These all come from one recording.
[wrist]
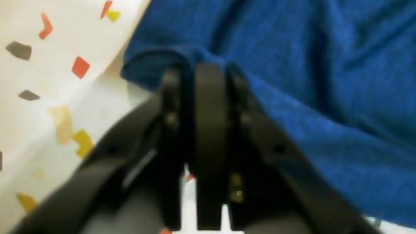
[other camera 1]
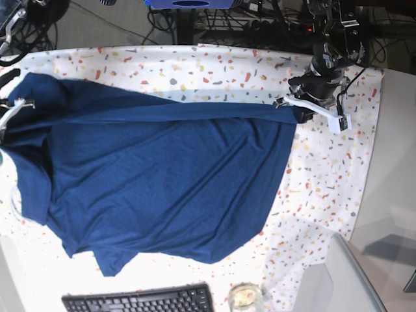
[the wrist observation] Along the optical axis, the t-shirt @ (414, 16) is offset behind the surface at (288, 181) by 149 millimetres.
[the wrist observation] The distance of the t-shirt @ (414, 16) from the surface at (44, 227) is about 231 millimetres.
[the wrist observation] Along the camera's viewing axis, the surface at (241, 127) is 95 millimetres out.
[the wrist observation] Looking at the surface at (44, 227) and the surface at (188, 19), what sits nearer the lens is the surface at (44, 227).
